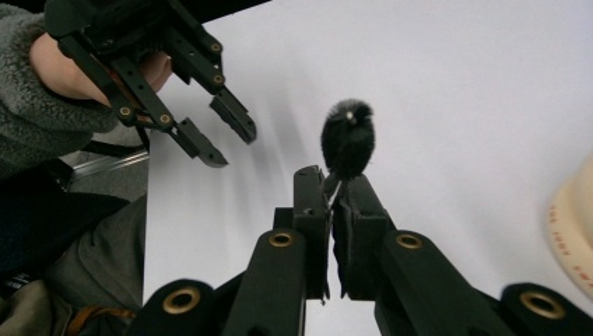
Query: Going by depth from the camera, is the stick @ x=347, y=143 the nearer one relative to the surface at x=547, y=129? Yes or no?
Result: yes
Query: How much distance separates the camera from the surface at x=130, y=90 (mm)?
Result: I'd estimate 196 mm.
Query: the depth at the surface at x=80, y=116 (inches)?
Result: Depth: 10.4 in.
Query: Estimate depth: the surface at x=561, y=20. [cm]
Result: Looks like 30.0 cm.
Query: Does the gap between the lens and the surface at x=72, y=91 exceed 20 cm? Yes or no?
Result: yes
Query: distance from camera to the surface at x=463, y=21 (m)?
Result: I'd say 0.333 m.
